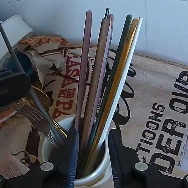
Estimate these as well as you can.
Question: Kindly provide the distance between the fork at column 32, row 113 and the white cup at column 93, row 179. Tell me briefly.
Answer: Approximately 9.9 cm.

Question: depth from camera for the fork at column 32, row 113
Answer in a sentence.
Answer: The camera is 18.4 cm from the fork at column 32, row 113.

Question: At what distance from the camera does the white cup at column 93, row 179 appear? Tell me briefly.
Answer: 16.4 cm or so.

Question: How long would a straight line from pixel column 137, row 58 to pixel column 130, row 116 be? Tell me briefly.
Answer: Approximately 10.3 cm.

Question: Is pixel column 83, row 175 farther from the camera than pixel column 175, row 160? Yes or no?
Answer: No.

Question: Tell me which of pixel column 63, row 105 and pixel column 101, row 67 sits nearer to the lens. Answer in a sentence.
Answer: Pretty sure it's pixel column 101, row 67.

Question: How far is pixel column 143, row 91 from where the picture was taken? Answer in a sentence.
Answer: The camera is 31.7 cm from pixel column 143, row 91.

